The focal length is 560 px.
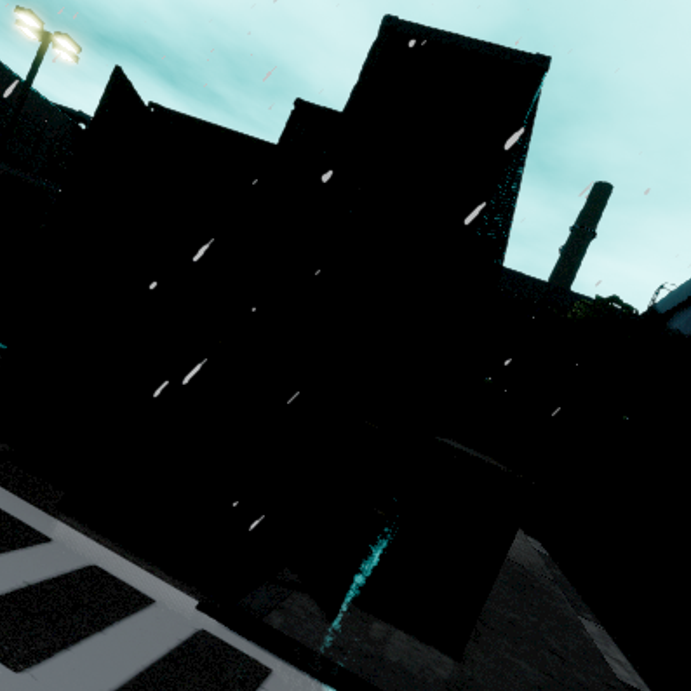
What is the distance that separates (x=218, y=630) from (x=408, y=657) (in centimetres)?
229

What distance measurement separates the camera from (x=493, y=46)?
837 cm

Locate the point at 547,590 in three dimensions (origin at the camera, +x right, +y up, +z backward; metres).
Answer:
(5.05, -6.19, -13.50)

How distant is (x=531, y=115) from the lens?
9.01 meters

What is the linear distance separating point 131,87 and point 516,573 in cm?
1337

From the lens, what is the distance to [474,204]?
13.8 m

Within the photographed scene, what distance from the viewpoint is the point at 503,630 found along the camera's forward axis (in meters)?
8.79

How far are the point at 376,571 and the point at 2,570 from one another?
5.75 metres

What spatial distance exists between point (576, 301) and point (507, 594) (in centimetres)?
1781

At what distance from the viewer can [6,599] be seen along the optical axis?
4.58 metres

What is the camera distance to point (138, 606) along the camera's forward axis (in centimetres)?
535

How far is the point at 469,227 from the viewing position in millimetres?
7931

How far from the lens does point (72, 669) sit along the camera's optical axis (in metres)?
4.07

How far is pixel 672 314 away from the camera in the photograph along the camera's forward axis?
20.8 meters

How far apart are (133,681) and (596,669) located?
7975mm

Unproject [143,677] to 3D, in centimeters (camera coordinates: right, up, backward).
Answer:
(-166, -274, -431)

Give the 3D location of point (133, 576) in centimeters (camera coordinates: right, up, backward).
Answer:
(-234, -257, -590)
